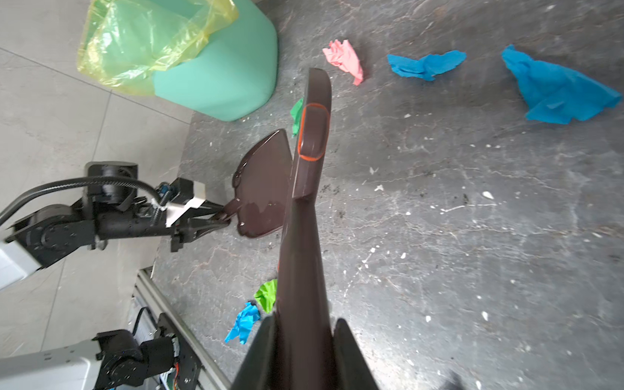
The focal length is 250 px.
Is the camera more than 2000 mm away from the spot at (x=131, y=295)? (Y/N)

N.

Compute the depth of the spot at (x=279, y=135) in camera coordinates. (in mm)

451

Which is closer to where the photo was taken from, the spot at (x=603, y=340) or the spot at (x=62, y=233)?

spot at (x=603, y=340)

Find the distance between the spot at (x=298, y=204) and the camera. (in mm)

149

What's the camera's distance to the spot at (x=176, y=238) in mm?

435

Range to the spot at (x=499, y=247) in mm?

240

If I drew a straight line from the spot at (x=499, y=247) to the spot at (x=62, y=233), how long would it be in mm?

535

